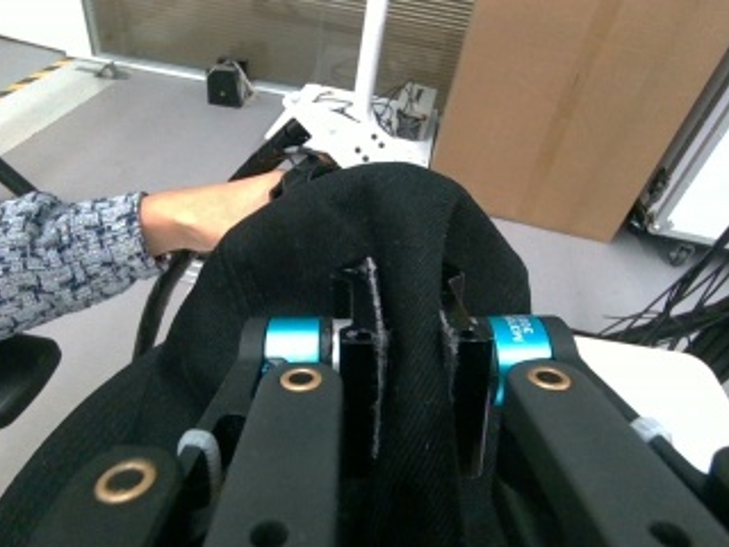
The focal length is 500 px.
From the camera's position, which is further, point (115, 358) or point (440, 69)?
point (440, 69)

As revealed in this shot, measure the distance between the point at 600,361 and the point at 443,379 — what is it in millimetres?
536

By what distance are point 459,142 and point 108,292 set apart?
160.9 centimetres

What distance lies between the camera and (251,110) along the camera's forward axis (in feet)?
8.297

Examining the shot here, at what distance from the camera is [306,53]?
8.304ft

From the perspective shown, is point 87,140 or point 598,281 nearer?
point 598,281

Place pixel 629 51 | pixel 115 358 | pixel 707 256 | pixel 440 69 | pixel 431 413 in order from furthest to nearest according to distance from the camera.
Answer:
pixel 440 69, pixel 629 51, pixel 115 358, pixel 707 256, pixel 431 413

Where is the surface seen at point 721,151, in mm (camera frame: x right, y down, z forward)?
(1154, -395, 1647)

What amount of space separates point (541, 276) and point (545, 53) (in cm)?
72.4

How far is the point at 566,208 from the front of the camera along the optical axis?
1.887 meters

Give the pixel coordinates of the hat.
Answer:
(372,229)

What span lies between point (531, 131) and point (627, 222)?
63.5 cm

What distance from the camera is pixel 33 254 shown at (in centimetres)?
35.1

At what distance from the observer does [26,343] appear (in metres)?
0.431

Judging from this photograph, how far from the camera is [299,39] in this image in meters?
2.495

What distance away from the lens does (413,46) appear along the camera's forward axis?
2.277 meters

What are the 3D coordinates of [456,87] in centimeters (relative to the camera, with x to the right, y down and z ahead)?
(31.3, -63.2, 169.8)

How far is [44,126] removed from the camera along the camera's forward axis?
215.4 centimetres
